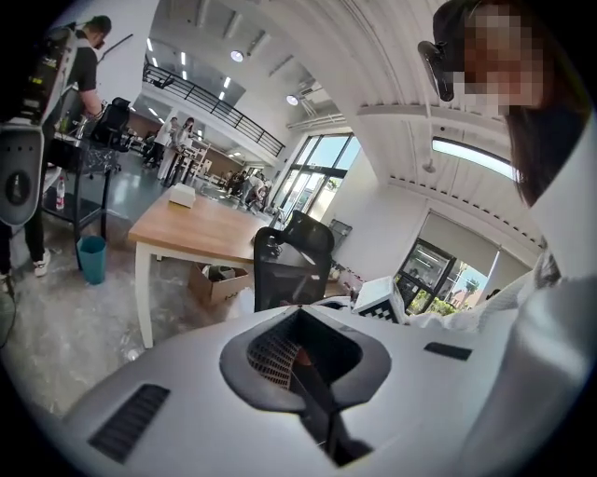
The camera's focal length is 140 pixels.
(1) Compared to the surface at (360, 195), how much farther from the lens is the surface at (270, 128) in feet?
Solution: 6.4
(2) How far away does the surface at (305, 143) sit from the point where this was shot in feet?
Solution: 19.6
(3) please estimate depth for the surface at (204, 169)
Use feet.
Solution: 16.7
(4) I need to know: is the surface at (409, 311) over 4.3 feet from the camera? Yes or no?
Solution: yes
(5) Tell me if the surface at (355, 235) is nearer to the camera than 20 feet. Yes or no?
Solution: yes
